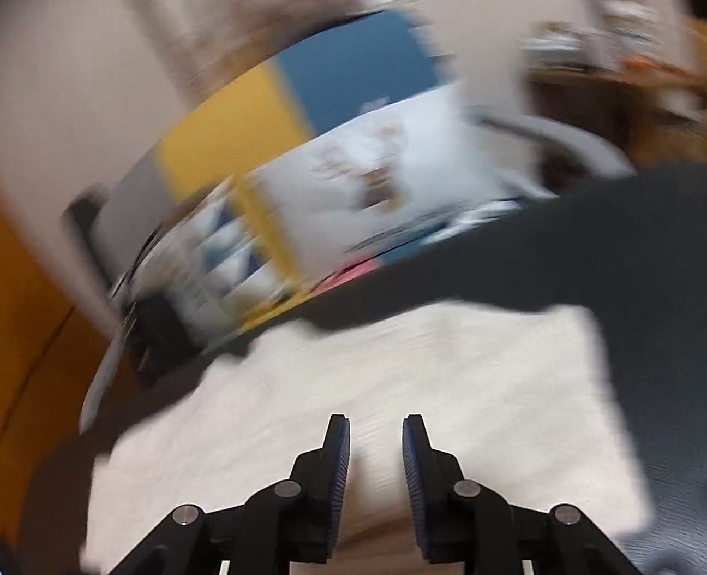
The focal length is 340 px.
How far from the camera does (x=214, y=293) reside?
770 millimetres

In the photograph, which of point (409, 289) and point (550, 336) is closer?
point (550, 336)

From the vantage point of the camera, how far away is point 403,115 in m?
0.663

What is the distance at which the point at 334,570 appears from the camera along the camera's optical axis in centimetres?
13.1

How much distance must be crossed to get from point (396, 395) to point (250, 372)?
158mm

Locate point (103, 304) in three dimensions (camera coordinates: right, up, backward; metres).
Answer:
(-1.164, -0.030, -1.245)

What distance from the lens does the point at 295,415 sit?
0.738 feet

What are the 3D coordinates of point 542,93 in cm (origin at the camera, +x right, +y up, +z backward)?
(64.8, 72.9, -91.8)

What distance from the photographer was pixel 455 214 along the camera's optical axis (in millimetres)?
694

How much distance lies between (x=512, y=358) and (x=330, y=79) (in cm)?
79.0

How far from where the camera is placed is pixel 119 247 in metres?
0.874

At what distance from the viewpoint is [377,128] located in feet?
2.198

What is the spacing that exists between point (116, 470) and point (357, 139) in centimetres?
71.1

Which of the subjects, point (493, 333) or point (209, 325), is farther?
point (209, 325)

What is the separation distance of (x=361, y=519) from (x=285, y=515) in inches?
4.32

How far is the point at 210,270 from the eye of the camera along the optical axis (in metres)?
0.750

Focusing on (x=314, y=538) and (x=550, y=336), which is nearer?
(x=314, y=538)

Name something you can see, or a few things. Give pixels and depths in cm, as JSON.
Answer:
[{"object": "sweater", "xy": [434, 369], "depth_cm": 19.8}]
